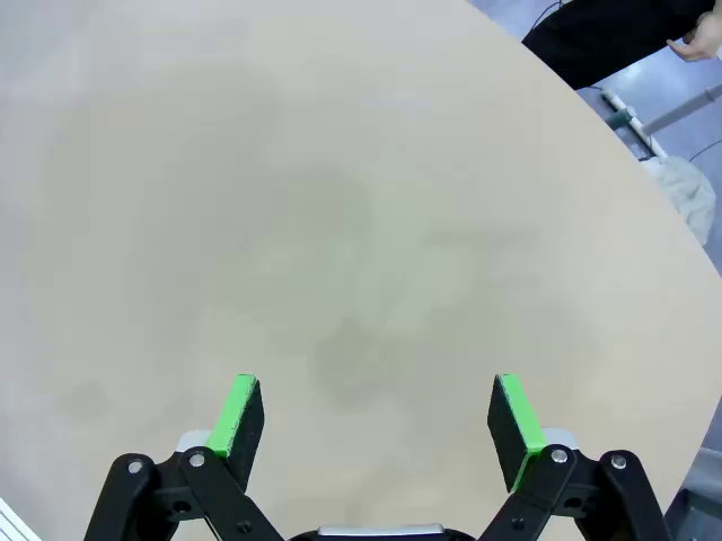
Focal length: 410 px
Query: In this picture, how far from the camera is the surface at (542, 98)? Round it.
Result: about 12 in
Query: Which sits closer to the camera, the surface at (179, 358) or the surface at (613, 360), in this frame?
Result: the surface at (179, 358)
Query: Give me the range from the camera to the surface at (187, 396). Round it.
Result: about 9 in
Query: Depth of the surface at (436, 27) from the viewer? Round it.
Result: about 12 in
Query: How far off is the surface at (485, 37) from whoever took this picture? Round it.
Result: about 12 in
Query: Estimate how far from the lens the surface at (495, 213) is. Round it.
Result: about 11 in
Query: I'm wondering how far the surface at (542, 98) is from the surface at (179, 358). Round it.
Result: about 14 in
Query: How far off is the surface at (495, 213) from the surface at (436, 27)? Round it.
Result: about 7 in
